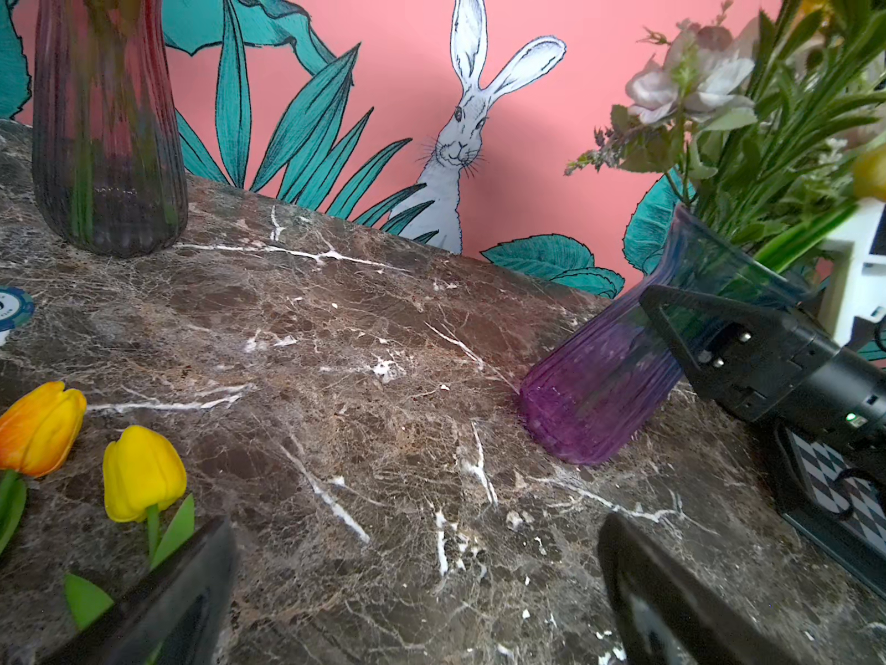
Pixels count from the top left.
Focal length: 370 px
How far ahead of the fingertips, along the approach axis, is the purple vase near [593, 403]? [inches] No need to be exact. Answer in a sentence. Moving straight along its axis, the tool tip reaches the level of the purple vase near [593, 403] after 8 in.
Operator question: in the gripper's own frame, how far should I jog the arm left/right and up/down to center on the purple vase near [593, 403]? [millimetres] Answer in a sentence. To center the purple vase near [593, 403] on the tool axis, the gripper moves 153 mm to the right and 112 mm down.
